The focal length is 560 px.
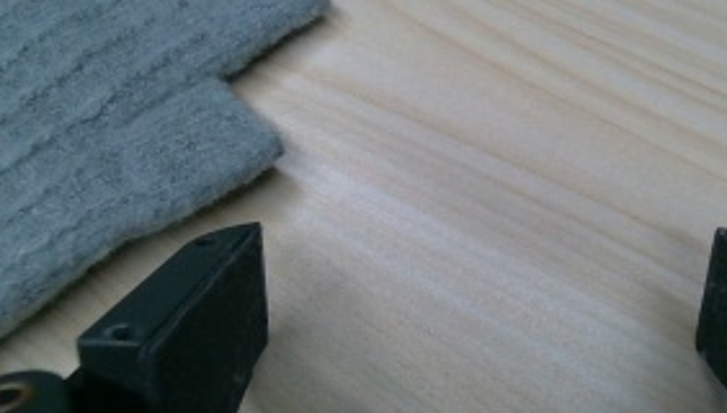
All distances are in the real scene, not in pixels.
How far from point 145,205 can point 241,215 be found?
0.02 metres

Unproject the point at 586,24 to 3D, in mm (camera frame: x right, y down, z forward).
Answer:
(57, -46, 138)

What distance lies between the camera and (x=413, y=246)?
11.2 cm

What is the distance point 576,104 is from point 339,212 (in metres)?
0.06

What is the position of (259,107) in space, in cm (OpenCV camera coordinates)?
(-2.4, -2.3, 13.3)

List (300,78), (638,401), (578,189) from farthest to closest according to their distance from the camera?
1. (300,78)
2. (578,189)
3. (638,401)

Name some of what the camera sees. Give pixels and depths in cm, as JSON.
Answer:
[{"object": "wooden table", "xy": [604, 99], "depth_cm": 12.6}]

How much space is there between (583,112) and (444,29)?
4.1cm

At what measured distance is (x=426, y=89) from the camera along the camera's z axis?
0.13m

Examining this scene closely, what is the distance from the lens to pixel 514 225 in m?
0.11

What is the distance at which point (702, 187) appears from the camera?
111 millimetres

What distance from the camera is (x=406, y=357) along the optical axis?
0.333ft

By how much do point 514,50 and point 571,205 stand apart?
0.148ft

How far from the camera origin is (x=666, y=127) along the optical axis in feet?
0.39

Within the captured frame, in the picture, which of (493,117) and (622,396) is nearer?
(622,396)

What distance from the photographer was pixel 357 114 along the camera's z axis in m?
0.13

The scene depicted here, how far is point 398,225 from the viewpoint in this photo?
0.376 feet

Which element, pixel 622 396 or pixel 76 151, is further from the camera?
pixel 76 151
